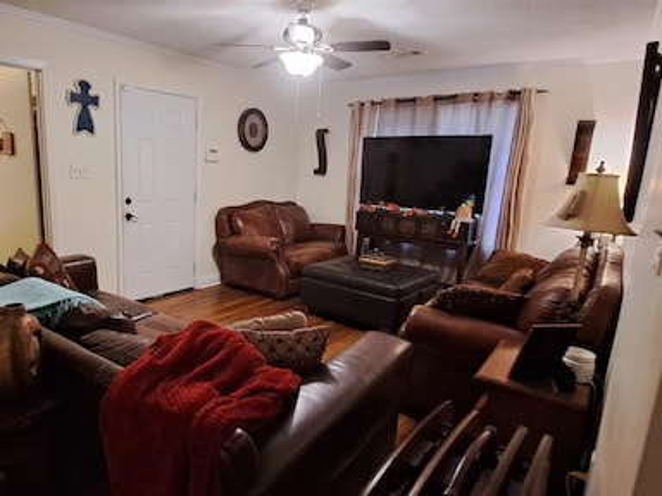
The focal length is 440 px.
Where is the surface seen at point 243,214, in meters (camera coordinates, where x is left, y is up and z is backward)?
(0.97, 0.37, -4.69)

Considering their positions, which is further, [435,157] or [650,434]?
[435,157]

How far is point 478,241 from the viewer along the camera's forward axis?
4.86 meters

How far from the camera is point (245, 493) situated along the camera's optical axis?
3.16ft

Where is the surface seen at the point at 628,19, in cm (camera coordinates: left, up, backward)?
(-188, 149, -331)

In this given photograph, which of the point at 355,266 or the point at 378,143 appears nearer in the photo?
the point at 355,266

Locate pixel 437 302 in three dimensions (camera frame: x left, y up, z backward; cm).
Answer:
(-54, -29, -253)

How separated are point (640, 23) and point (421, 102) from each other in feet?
6.07

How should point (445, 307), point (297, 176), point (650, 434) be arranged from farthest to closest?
point (297, 176), point (445, 307), point (650, 434)

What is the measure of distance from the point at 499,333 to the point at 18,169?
3.61 m

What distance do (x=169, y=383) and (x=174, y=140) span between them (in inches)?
134

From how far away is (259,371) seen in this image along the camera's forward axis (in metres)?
1.21

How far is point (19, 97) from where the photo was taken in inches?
122

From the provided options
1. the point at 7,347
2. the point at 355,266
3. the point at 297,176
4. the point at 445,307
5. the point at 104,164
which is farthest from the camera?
the point at 297,176

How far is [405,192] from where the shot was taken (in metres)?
4.90

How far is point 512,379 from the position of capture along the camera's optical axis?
1.80 m

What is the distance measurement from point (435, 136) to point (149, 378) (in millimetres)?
4250

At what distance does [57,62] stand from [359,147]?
3254 mm

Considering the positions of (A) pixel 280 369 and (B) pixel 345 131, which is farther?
(B) pixel 345 131

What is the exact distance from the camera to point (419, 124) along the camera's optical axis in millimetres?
4910

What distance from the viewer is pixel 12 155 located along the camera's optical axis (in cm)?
321

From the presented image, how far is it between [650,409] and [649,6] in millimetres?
3176

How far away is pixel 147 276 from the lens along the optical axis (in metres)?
3.95
